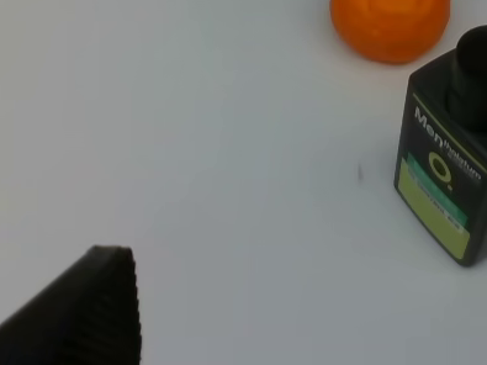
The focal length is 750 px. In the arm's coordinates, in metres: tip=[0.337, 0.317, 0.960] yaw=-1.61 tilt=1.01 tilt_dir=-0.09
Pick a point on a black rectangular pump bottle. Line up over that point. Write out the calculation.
Black rectangular pump bottle: pixel (477, 141)
Going straight down, the gripper lands: below the picture
Error right in the picture ≈ 0.076 m
Error up in the picture ≈ 0.113 m
Picture right, in the arm's axes = (cos(yaw), sin(yaw)) = (cos(-1.61), sin(-1.61)) = (-0.039, -0.999)
Picture up, in the arm's axes = (-sin(yaw), cos(yaw)) = (0.999, -0.039)
Move = error right * picture right + error up * picture up = 0.076 * (-0.039, -0.999) + 0.113 * (0.999, -0.039) = (0.110, -0.080) m
New position = tip + move = (0.337, 0.317) + (0.110, -0.080) = (0.447, 0.237) m
Length of the move = sqrt(0.110^2 + (-0.080)^2) = 0.136 m
Lined up already (within 0.02 m)? 0.136 >= 0.02, so no
